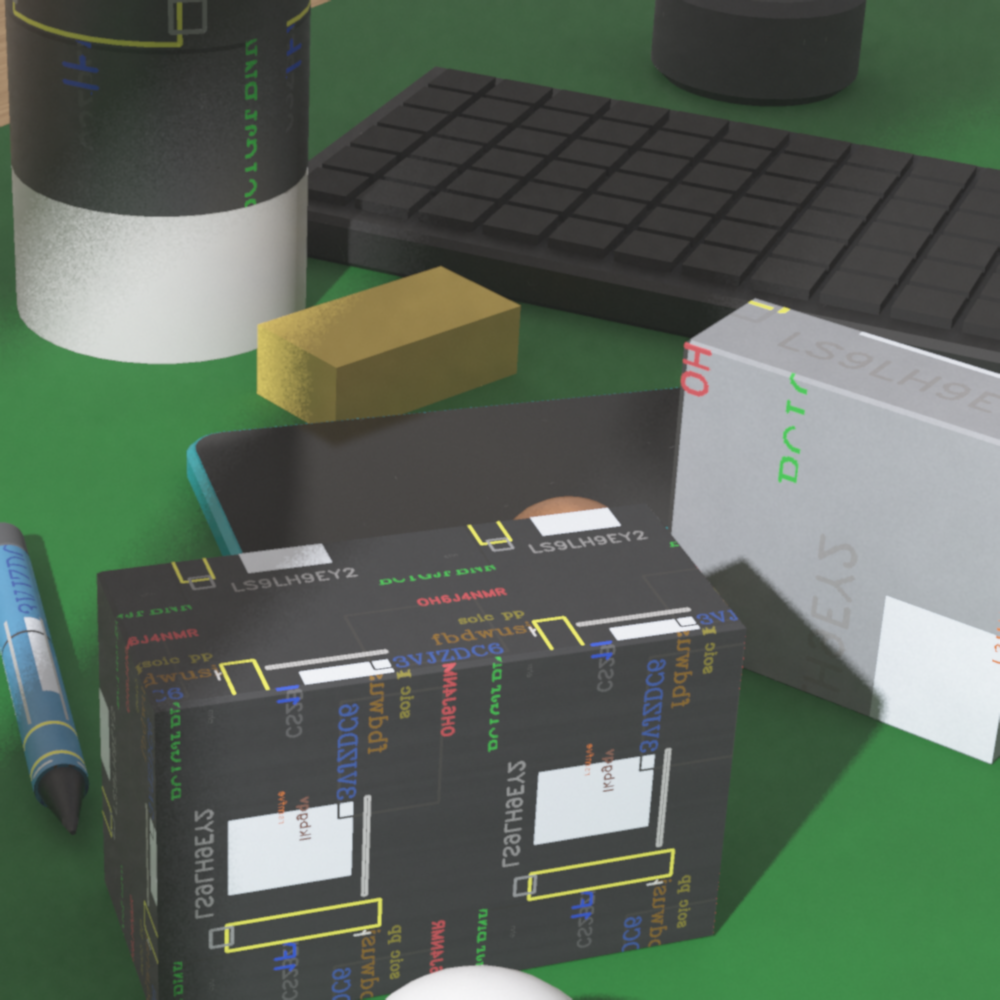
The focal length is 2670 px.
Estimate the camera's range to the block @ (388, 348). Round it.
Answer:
65 cm
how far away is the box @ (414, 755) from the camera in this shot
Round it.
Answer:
44 cm
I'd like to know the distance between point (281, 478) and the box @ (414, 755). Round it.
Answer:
18 cm
